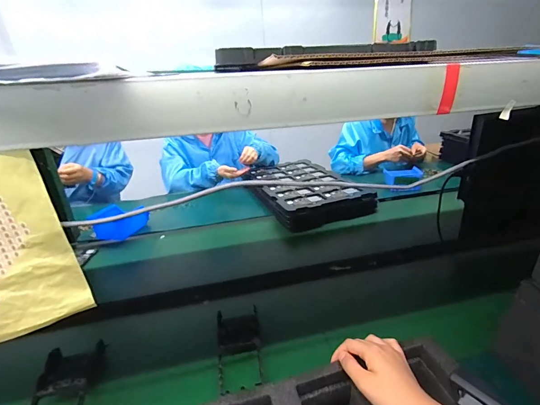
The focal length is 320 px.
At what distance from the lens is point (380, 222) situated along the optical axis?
3.585 feet

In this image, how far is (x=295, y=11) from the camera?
7.285 feet

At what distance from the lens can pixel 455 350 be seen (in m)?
0.563

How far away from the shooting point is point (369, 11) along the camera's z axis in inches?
90.44

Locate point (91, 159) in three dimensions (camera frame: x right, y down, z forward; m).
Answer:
(-0.757, -0.184, 1.425)

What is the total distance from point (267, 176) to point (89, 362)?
922 mm

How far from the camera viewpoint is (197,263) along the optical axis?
3.104 ft

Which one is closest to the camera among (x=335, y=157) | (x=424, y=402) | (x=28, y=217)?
(x=28, y=217)

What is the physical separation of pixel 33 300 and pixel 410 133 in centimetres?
160.2

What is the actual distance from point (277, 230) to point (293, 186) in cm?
23.1

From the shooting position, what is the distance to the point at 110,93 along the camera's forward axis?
0.273m

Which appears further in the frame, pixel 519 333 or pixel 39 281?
pixel 519 333

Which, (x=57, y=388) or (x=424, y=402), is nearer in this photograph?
(x=424, y=402)

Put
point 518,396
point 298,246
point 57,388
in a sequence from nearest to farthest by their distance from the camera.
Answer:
point 518,396 < point 57,388 < point 298,246

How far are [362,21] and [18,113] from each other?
2.556 meters

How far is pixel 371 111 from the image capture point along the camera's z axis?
0.320 m

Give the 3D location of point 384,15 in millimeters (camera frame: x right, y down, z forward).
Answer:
(867, -1398, 2331)

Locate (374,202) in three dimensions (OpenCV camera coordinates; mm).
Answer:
(356, -1, 1059)

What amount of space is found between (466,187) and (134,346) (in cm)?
84.4

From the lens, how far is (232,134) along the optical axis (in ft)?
5.021

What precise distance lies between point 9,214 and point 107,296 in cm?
67.4

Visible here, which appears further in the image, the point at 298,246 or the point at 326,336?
the point at 298,246

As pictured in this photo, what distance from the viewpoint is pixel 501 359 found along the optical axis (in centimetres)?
47.7
